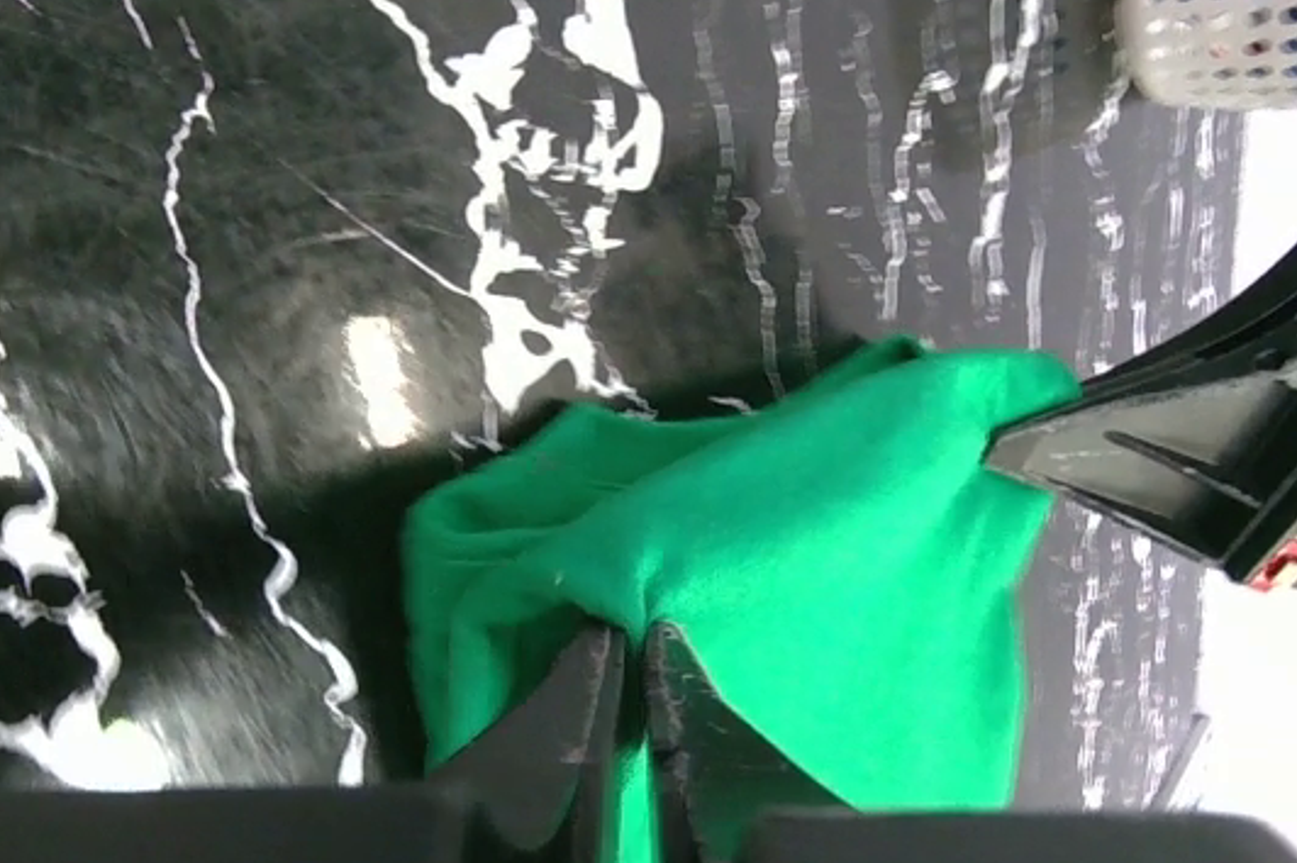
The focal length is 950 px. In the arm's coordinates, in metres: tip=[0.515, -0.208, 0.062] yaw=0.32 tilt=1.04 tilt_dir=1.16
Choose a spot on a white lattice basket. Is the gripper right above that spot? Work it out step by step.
White lattice basket: at (1242, 15)
Going straight down, the gripper lands at: (446, 590)
Error right in the picture ~ 0.324 m
Error up in the picture ~ 0.174 m
Picture right, in the arm's axes = (cos(yaw), sin(yaw)) = (cos(0.32), sin(0.32)) = (0.949, 0.315)
Picture up, in the arm's axes = (-sin(yaw), cos(yaw)) = (-0.315, 0.949)
Move = error right * picture right + error up * picture up = 0.324 * (0.949, 0.315) + 0.174 * (-0.315, 0.949) = (0.253, 0.267) m
Target = tip + move = (0.515, -0.208) + (0.253, 0.267) = (0.768, 0.059) m
Length of the move = sqrt(0.253**2 + 0.267**2) = 0.368 m
Lined up (within 0.02 m)? 0.368 >= 0.02, so no
